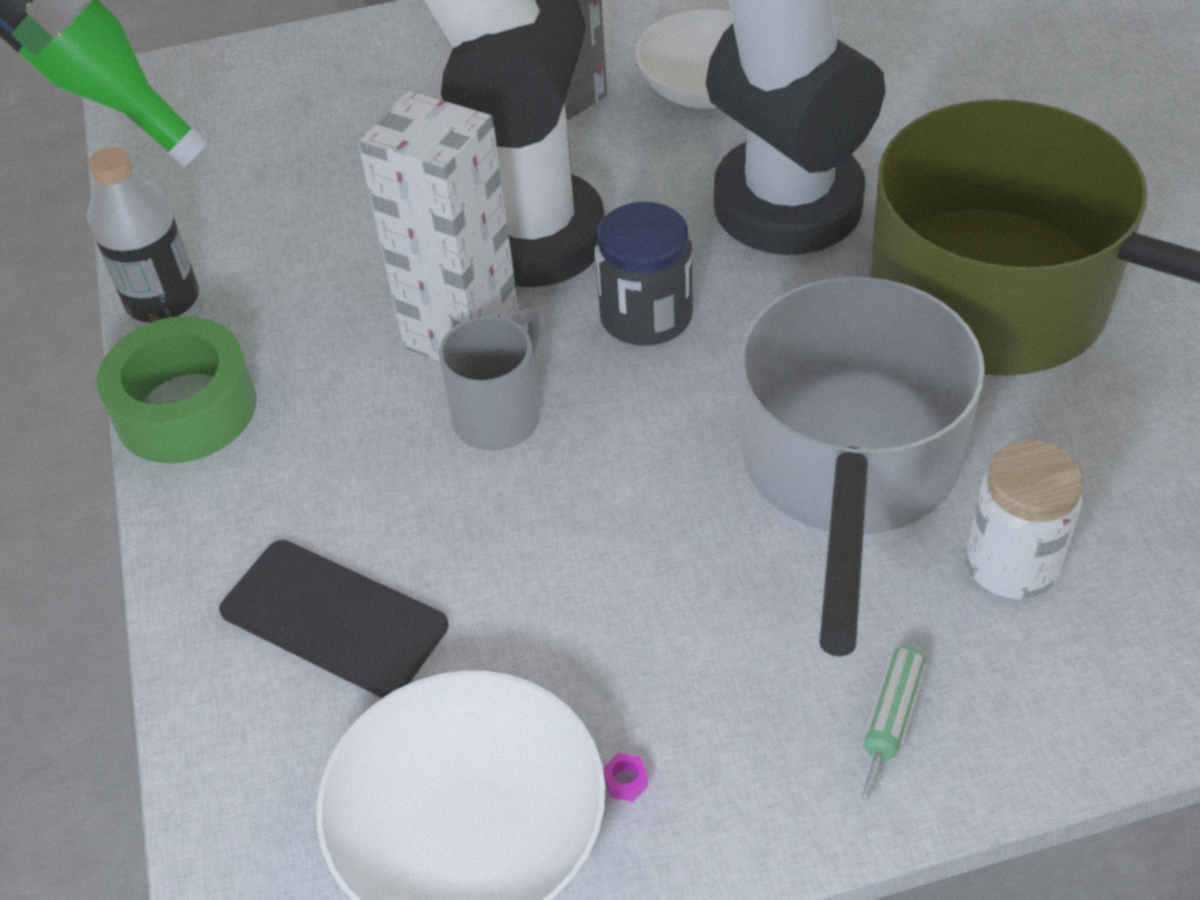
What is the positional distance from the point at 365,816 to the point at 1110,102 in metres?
0.935

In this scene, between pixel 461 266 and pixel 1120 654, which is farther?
pixel 461 266

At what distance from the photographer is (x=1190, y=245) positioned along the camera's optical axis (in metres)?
1.234

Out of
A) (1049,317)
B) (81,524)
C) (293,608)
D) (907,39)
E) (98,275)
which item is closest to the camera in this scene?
(293,608)

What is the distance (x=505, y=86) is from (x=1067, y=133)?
0.454m

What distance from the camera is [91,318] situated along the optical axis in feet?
6.979

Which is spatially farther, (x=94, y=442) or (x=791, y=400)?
(x=94, y=442)

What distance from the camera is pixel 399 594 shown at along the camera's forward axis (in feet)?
3.411

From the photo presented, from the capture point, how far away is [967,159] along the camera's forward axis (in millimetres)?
1231

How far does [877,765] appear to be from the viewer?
92.9cm

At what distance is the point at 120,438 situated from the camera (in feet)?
3.771

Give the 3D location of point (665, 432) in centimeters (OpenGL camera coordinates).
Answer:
(5.0, 1.3, -113.4)

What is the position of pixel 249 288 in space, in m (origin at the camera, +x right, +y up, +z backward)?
(-0.299, 0.138, -1.262)

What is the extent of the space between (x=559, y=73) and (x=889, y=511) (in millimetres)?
403

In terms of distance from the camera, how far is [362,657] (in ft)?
3.307

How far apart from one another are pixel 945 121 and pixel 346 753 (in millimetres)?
688

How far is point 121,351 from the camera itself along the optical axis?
115.4 centimetres
